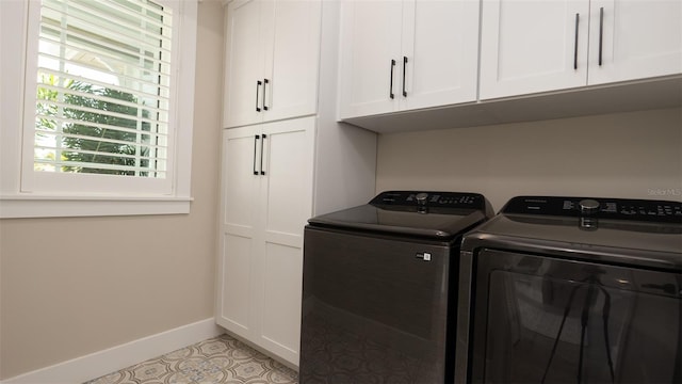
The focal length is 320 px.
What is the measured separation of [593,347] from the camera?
0.83 metres

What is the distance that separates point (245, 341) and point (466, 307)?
1.59 metres

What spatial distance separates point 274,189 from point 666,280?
155cm

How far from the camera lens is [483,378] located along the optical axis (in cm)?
98

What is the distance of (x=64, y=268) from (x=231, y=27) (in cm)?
169

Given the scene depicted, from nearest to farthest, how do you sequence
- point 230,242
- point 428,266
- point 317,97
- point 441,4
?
point 428,266, point 441,4, point 317,97, point 230,242

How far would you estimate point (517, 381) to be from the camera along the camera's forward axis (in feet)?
3.04

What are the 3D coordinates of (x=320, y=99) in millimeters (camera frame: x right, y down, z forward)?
(-103, -457, 1603)

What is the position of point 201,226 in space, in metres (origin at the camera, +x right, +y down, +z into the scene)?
(-0.93, 0.23, 2.16)

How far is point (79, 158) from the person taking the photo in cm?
166

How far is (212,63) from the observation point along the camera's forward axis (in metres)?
2.18

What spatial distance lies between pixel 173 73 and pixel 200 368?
1745mm

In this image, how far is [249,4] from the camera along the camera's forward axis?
6.59 feet

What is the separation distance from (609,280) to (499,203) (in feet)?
2.55

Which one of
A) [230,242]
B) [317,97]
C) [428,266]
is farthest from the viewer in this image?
[230,242]

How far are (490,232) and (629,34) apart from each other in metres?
0.73

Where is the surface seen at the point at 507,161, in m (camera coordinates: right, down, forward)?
(0.80, -0.15, 1.56)

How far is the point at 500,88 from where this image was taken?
121 cm

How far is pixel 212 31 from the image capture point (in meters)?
2.18

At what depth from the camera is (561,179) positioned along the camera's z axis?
1.42 meters

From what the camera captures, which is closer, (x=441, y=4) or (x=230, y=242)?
(x=441, y=4)

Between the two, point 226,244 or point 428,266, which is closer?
point 428,266

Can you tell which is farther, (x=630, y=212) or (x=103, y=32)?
(x=103, y=32)
